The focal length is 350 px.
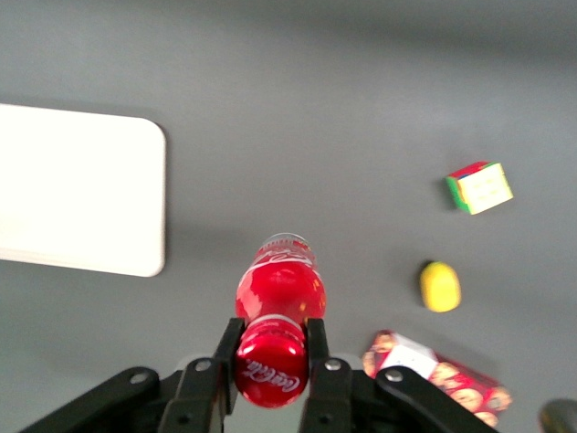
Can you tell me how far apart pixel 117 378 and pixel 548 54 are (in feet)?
1.987

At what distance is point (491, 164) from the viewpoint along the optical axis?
0.475m

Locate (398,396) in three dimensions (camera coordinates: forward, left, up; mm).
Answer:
(94, -30, -49)

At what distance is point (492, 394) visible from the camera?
0.535m

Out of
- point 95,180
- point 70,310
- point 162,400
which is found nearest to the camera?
point 162,400

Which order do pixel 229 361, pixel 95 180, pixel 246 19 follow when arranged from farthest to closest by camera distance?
pixel 95 180, pixel 246 19, pixel 229 361

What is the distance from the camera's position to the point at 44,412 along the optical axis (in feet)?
2.125

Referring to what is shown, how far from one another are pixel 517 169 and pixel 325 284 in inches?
13.00

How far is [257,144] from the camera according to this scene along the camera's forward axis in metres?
0.522

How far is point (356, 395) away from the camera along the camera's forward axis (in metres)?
0.100

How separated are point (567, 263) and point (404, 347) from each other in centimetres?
27.8

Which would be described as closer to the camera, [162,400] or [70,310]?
[162,400]

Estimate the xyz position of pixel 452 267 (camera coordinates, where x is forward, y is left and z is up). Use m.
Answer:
(0.537, -0.253, -0.078)

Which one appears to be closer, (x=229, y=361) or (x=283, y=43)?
(x=229, y=361)

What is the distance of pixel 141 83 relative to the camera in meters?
0.514

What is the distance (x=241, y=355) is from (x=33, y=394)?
74.2 centimetres

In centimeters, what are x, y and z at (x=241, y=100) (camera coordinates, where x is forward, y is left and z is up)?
(50.9, 6.8, 16.9)

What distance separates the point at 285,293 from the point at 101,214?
499mm

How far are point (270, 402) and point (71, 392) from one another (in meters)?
0.690

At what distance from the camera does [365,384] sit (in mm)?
107

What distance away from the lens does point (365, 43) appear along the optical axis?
0.481 meters

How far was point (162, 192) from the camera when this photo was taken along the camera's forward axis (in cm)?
54.5

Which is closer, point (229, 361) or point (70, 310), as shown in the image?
point (229, 361)
